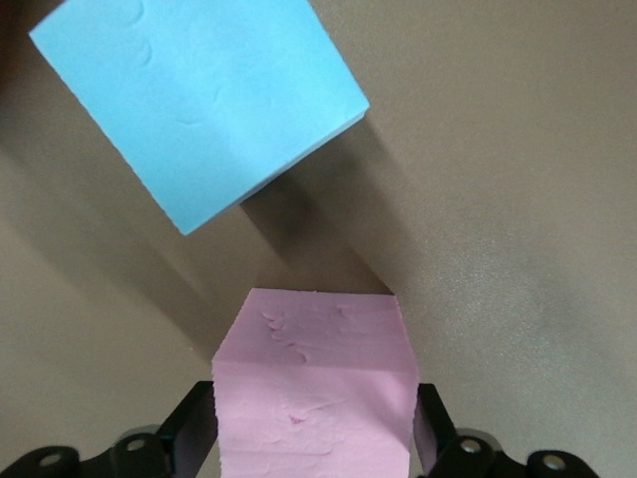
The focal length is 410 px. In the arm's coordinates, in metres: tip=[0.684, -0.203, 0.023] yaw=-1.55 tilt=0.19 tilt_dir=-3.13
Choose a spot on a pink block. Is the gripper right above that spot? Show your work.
Pink block: pixel (317, 377)
Going straight down, the gripper lands at: (315, 412)
Offset right in the picture: about 0.005 m
Offset up in the picture: about 0.037 m
Picture right, in the arm's axes = (cos(yaw), sin(yaw)) = (cos(-1.55), sin(-1.55)) = (0.021, -1.000)
Picture up, in the arm's axes = (-sin(yaw), cos(yaw)) = (1.000, 0.021)
Move = offset right * picture right + offset up * picture up = 0.005 * (0.021, -1.000) + 0.037 * (1.000, 0.021) = (0.037, -0.004) m
Goal = tip + move = (0.684, -0.203) + (0.037, -0.004) = (0.721, -0.207) m
Distance to move = sqrt(0.037^2 + (-0.004)^2) = 0.037 m
Lined up (within 0.02 m)? 0.037 >= 0.02, so no
